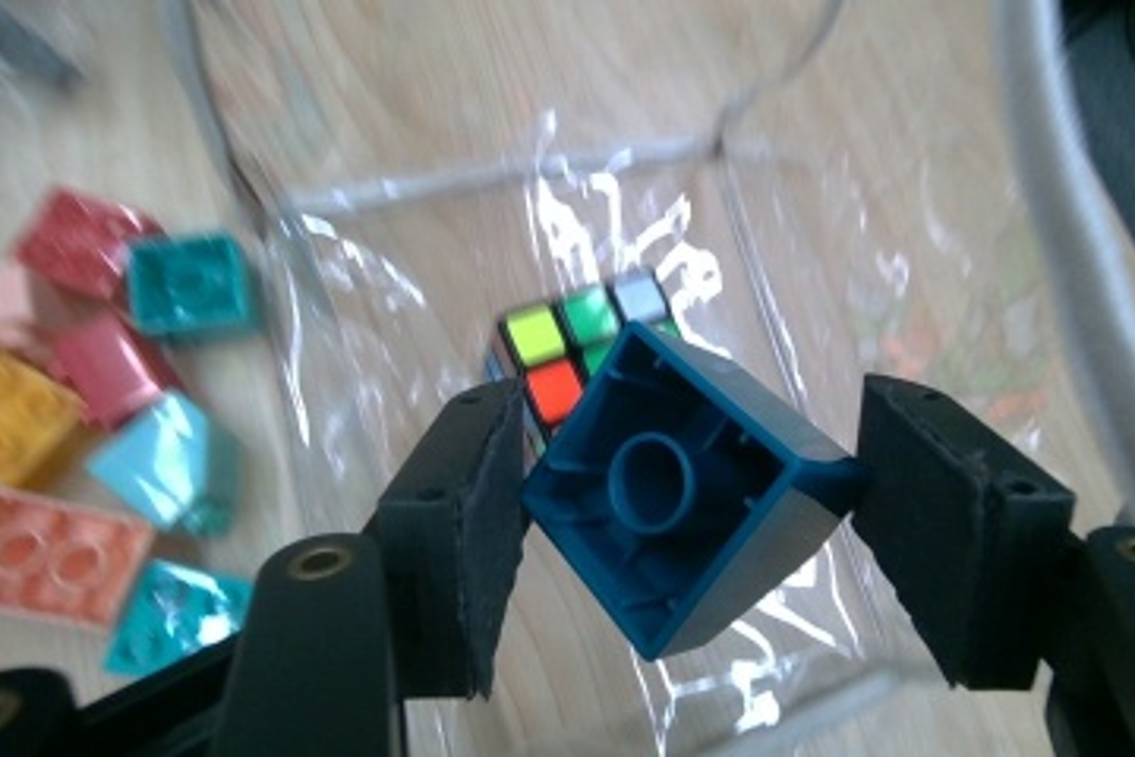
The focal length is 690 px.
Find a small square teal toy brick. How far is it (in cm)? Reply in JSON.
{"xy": [165, 465], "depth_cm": 19.9}
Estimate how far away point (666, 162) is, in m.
0.307
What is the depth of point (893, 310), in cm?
31.6
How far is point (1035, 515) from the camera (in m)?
0.066
